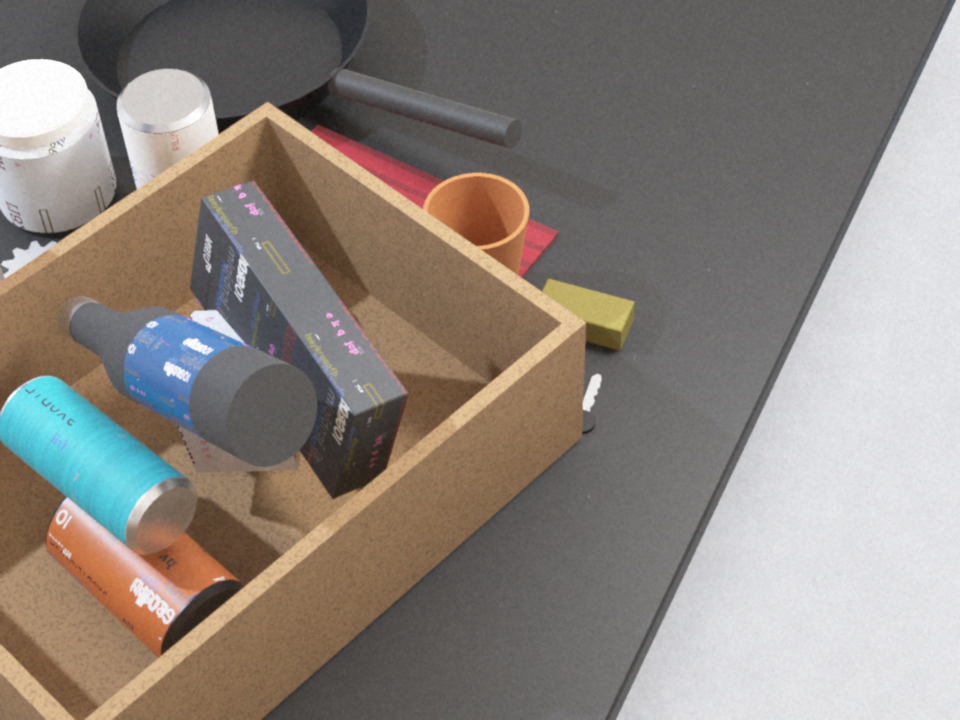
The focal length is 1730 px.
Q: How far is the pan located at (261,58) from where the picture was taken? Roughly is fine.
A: 56 inches
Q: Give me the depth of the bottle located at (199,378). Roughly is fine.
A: 38 inches
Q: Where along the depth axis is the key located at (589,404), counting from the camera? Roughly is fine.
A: 47 inches
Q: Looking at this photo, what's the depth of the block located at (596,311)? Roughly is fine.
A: 48 inches
